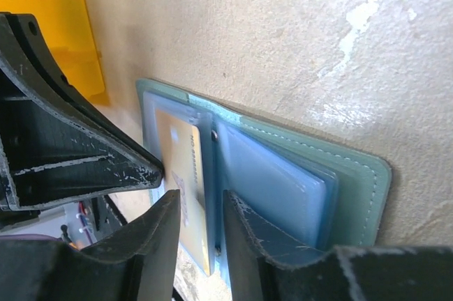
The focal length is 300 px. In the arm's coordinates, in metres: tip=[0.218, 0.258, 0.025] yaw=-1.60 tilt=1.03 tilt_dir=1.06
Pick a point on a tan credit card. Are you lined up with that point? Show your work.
Tan credit card: pixel (177, 132)
Spot straight below the gripper: (211, 194)
Error right in the image ≈ -0.029 m
Error up in the image ≈ 0.025 m
Image right, in the arm's axes = (cos(yaw), sin(yaw)) = (cos(-1.60), sin(-1.60)) = (-0.029, -1.000)
Image up, in the arm's axes = (-sin(yaw), cos(yaw)) = (1.000, -0.029)
Move = error right × image right + error up × image up = -0.029 × (-0.029, -1.000) + 0.025 × (1.000, -0.029) = (0.026, 0.028) m
Goal = tip + move = (0.218, 0.258) + (0.026, 0.028) = (0.244, 0.286) m
Distance to move = √(0.026² + 0.028²) = 0.038 m
Lined up (within 0.02 m)? 0.038 ≥ 0.02, so no
